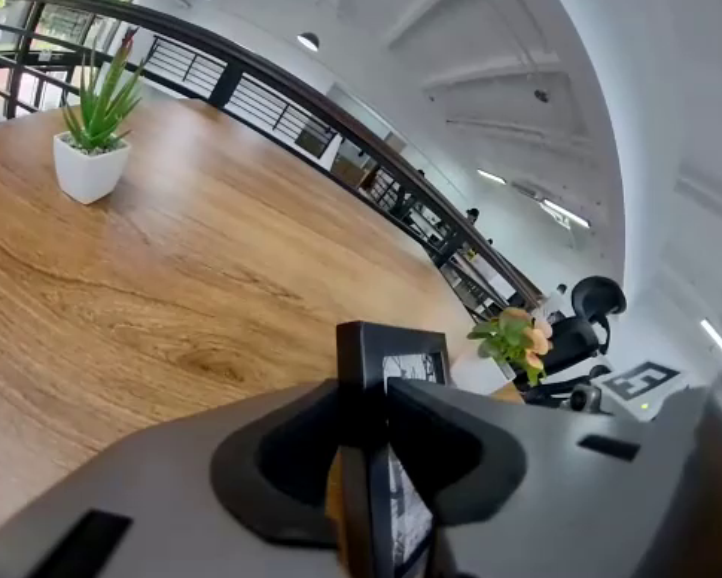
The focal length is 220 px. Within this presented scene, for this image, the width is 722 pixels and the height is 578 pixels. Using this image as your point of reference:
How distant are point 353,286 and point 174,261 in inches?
8.35

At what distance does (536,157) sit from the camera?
3231 mm

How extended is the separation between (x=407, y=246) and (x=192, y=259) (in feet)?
2.174

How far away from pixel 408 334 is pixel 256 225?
22.7cm

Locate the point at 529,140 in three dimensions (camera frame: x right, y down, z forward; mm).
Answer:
(3133, -2682, 3040)

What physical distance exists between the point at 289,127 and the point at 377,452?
5913mm

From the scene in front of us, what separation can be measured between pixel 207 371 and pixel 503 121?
522.4cm

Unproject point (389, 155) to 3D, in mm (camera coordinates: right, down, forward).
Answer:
(112, -524, 789)

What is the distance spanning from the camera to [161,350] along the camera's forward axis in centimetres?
10.3

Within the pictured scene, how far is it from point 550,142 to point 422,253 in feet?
13.693

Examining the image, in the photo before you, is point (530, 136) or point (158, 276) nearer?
point (158, 276)

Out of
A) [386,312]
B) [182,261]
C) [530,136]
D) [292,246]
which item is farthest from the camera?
[530,136]

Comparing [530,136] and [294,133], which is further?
[294,133]

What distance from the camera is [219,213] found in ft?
0.716

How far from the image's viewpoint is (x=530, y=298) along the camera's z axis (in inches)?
62.53

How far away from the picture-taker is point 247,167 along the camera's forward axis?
0.352 meters

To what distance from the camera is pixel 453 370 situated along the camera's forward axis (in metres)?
0.305

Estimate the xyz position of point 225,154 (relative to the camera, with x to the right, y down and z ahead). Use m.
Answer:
(-0.248, -0.242, 0.328)

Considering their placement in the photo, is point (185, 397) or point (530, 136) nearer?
point (185, 397)

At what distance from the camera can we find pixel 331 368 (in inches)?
7.23

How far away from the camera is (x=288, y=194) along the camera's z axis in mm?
384

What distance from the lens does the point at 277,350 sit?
0.161 metres

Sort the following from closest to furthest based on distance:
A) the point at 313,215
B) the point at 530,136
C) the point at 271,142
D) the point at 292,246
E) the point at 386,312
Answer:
the point at 292,246, the point at 386,312, the point at 313,215, the point at 271,142, the point at 530,136
